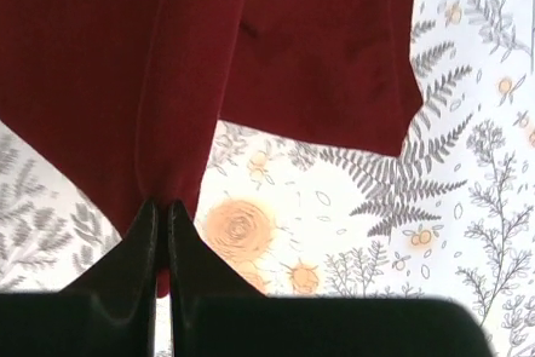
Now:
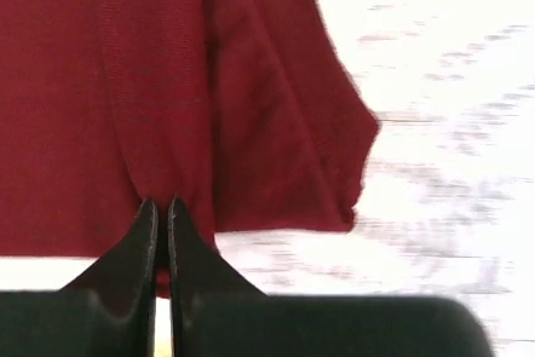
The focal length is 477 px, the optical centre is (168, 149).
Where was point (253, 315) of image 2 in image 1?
on the gripper
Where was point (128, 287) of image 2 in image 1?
on the gripper
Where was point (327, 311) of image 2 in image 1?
on the gripper
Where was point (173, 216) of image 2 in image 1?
on the gripper
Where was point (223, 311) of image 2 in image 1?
on the gripper
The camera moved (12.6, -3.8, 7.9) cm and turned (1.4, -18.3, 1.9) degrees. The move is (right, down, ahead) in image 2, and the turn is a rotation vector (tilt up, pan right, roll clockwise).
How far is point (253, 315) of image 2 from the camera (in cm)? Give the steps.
Match in image 1: it moves with the camera, so can't triangulate
Depth by eye ~ 3.3 cm
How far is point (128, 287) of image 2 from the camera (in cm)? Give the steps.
Match in image 1: it moves with the camera, so can't triangulate
Depth by eye ~ 8.1 cm
